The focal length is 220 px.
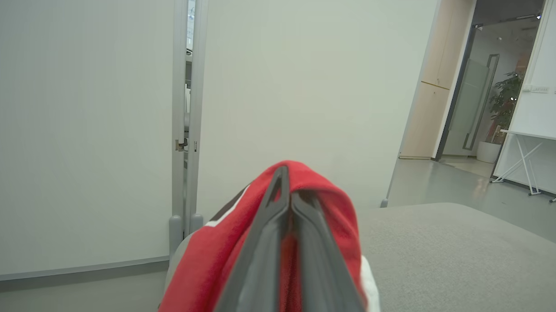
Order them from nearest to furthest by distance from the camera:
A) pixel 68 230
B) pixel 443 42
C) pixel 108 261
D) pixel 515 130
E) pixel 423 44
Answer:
pixel 68 230 → pixel 108 261 → pixel 423 44 → pixel 515 130 → pixel 443 42

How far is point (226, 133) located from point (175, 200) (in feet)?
0.932

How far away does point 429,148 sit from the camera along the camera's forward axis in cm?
367.9

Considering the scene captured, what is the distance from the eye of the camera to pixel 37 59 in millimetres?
525

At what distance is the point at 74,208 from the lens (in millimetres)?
642

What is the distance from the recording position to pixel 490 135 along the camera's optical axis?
12.599 feet

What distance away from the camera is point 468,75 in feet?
11.531

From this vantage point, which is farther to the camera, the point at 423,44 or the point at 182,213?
the point at 423,44

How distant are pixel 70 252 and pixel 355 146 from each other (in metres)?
1.098

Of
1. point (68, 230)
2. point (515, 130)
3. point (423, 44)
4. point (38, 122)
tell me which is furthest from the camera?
point (515, 130)

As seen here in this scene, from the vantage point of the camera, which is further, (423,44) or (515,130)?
(515,130)

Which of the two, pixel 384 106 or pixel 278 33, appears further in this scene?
pixel 384 106

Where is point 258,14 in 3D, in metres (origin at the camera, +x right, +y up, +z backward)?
(-0.063, 0.450, -0.701)

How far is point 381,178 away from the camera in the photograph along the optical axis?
3.683 ft

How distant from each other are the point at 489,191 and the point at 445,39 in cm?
231.8

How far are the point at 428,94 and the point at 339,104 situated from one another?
10.774 feet

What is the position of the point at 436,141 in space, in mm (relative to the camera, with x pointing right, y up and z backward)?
(2688, 242, -3698)

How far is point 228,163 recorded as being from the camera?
2.588 feet

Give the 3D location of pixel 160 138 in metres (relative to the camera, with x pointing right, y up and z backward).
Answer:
(-0.361, 0.054, -0.687)

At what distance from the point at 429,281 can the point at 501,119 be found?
4.953m

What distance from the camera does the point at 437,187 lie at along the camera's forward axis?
2360 millimetres

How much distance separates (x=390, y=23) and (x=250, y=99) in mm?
685

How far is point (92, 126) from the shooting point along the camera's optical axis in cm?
61.0
